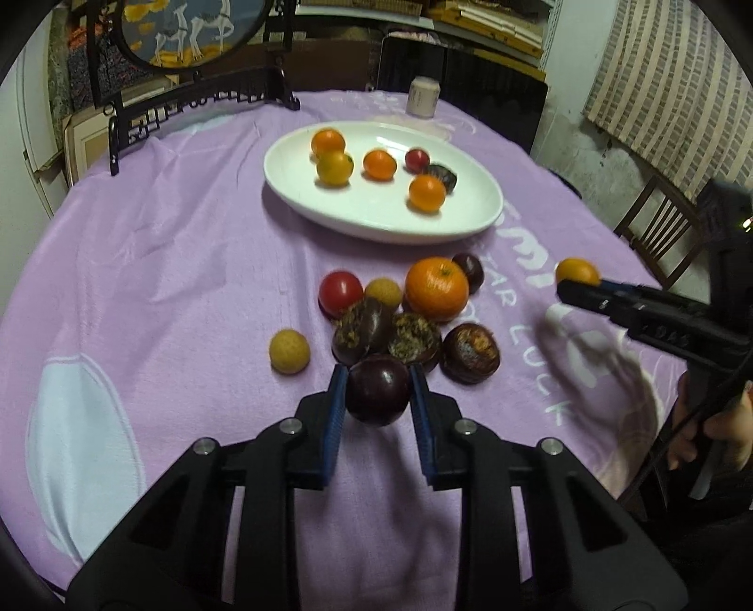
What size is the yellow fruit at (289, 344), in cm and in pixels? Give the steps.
True size: about 2.6 cm
Endpoints: (289, 328), (289, 374)
Size in pixels = 374 - 328 = 46 px
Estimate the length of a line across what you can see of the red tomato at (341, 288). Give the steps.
True size: about 2.9 cm
Endpoints: (321, 307), (355, 276)
Size in pixels = sqrt((355 - 321)^2 + (307 - 276)^2) = 46 px
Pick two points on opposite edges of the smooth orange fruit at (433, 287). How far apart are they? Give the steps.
True size: about 4.4 cm
Endpoints: (405, 282), (468, 295)
Size in pixels = sqrt((468 - 405)^2 + (295 - 282)^2) = 64 px
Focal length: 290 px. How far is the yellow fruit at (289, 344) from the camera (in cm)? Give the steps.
Distance = focal length * true size / size in pixels = 290 * 2.6 / 46 = 16.4 cm
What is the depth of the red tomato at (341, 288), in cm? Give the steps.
Distance = focal length * true size / size in pixels = 290 * 2.9 / 46 = 18.3 cm
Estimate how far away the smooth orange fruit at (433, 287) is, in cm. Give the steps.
Distance = focal length * true size / size in pixels = 290 * 4.4 / 64 = 19.9 cm
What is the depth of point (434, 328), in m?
0.17
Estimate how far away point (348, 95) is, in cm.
58.9
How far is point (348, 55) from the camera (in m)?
0.89
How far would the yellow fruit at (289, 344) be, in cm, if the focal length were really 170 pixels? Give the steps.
Distance = focal length * true size / size in pixels = 170 * 2.6 / 46 = 9.6 cm
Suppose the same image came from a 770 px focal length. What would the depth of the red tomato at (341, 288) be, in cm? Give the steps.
Distance = focal length * true size / size in pixels = 770 * 2.9 / 46 = 48.5 cm
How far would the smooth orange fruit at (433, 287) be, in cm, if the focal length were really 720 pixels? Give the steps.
Distance = focal length * true size / size in pixels = 720 * 4.4 / 64 = 49.5 cm
